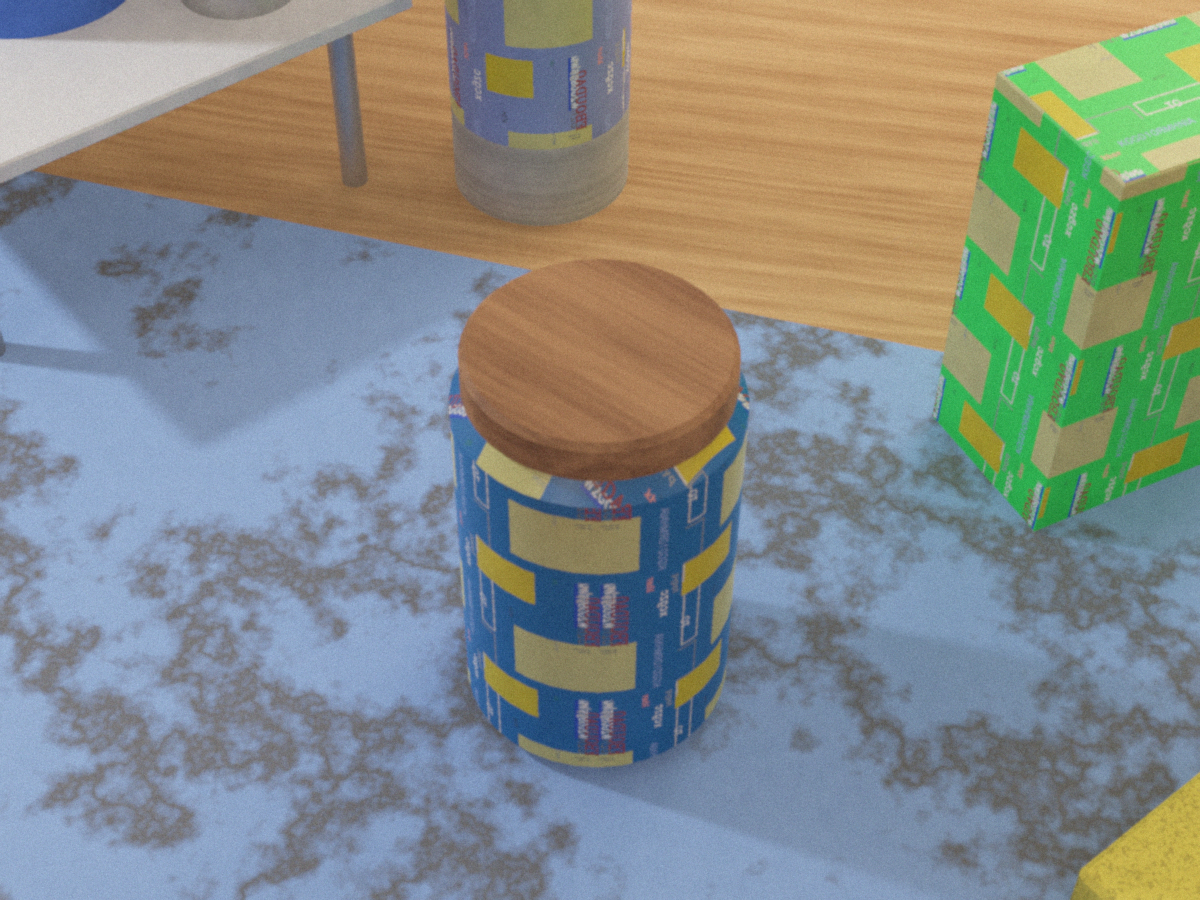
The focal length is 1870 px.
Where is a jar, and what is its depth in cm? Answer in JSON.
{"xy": [598, 507], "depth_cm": 50.7}
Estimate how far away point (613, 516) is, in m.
0.51
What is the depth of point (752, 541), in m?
0.67
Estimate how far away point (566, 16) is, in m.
0.72
